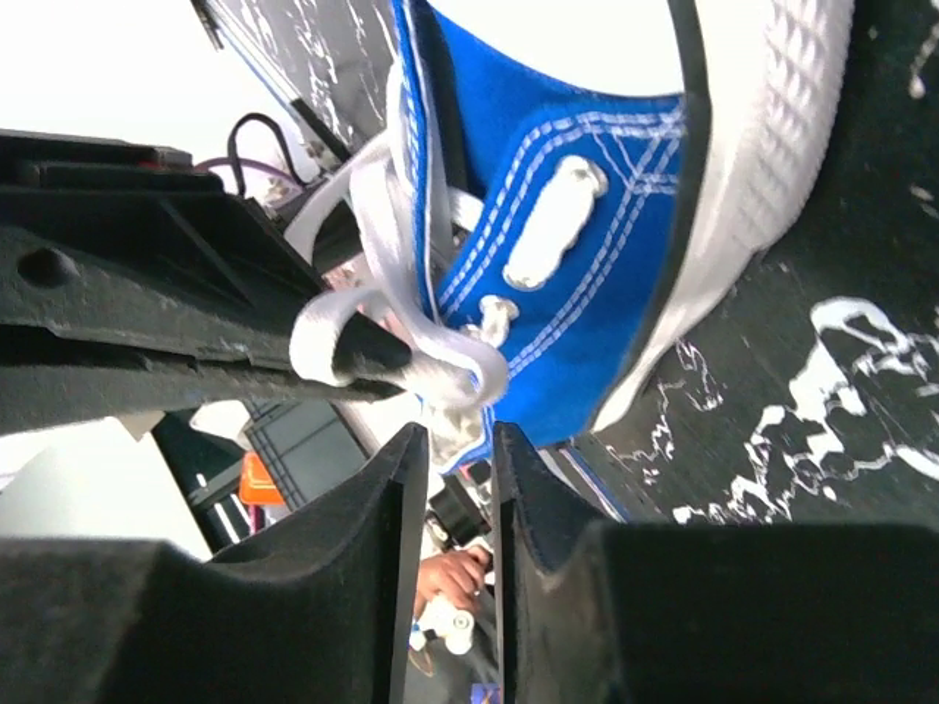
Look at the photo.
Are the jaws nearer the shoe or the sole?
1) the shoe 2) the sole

1

